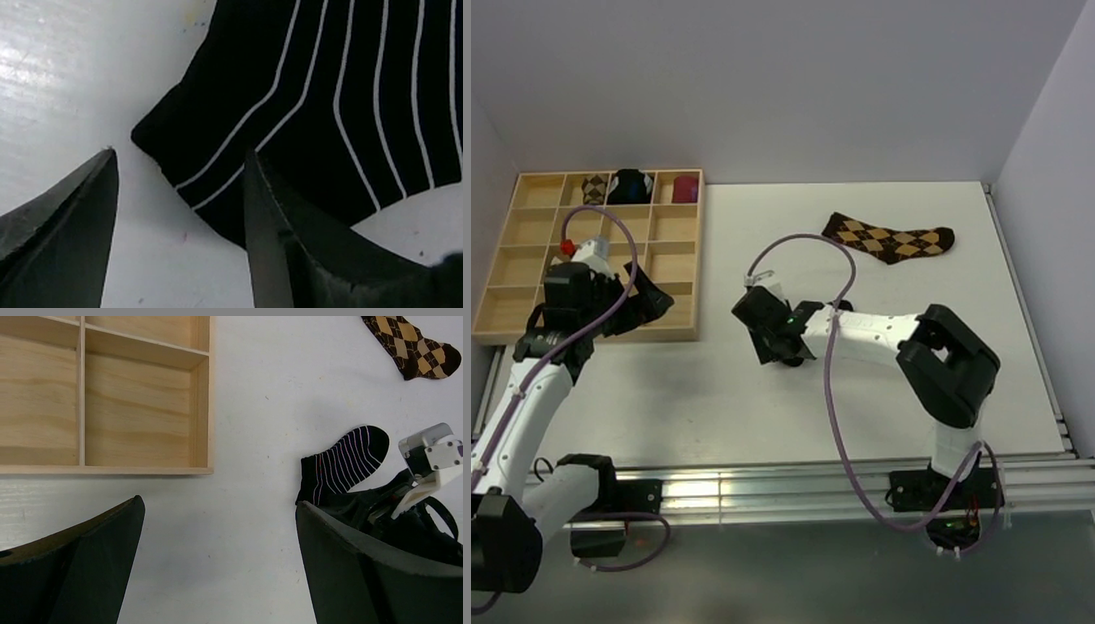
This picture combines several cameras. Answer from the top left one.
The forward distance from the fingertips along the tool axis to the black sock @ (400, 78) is 32mm.
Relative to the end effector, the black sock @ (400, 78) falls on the right.
